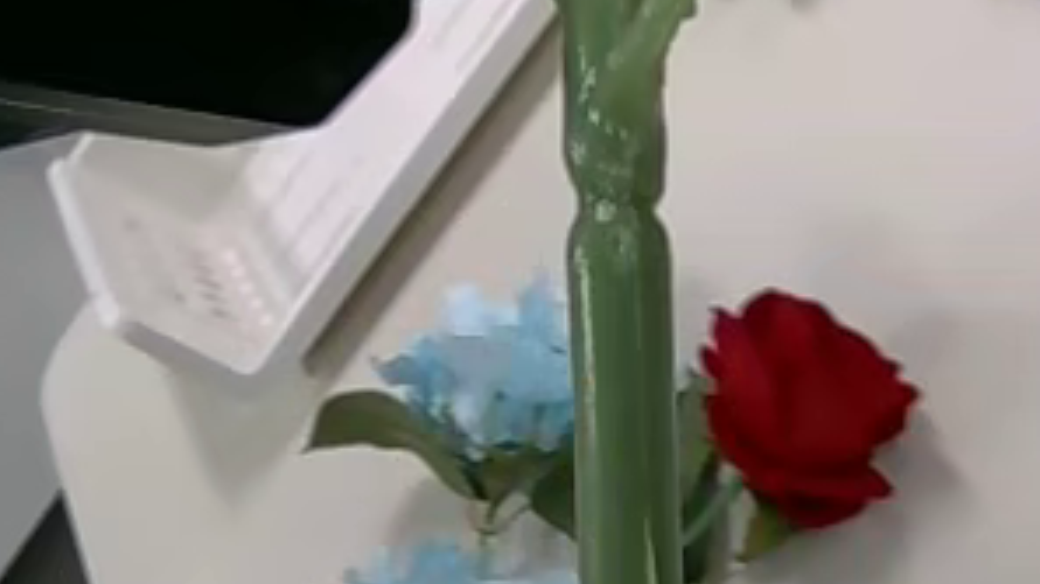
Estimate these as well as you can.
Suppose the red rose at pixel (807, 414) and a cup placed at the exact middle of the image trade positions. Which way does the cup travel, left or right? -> right
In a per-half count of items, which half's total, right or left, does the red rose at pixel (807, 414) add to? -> right
